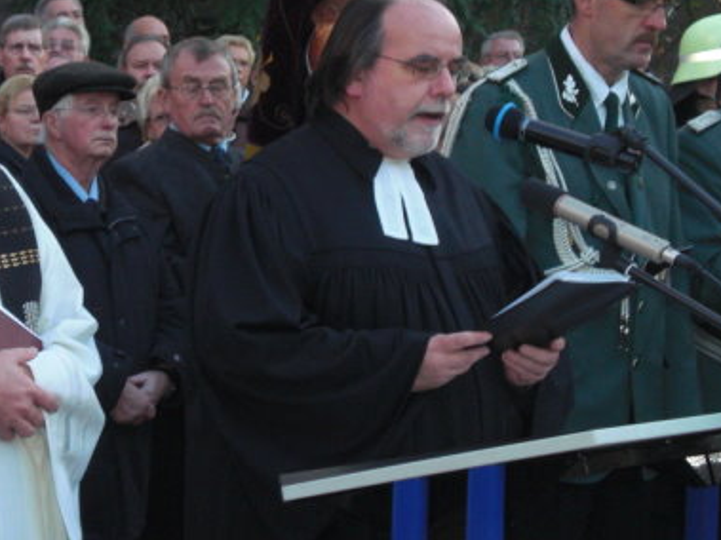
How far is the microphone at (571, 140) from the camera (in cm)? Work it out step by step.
Edge pixels: (487, 115), (640, 156)
Actual size across the view ≈ 35.4 cm
Apparent size = √((640 - 487)² + (156 - 115)²) = 158 px
Focal length ≈ 1680 px
Distance = focal length × actual size / apparent size = 1680 × 35.4 / 158 = 376.4 cm
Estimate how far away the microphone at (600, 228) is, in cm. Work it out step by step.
Edge pixels: (523, 185), (691, 266)
Actual size across the view ≈ 39.3 cm
Apparent size = √((691 - 523)² + (266 - 185)²) = 187 px
Distance = focal length × actual size / apparent size = 1680 × 39.3 / 187 = 353.1 cm
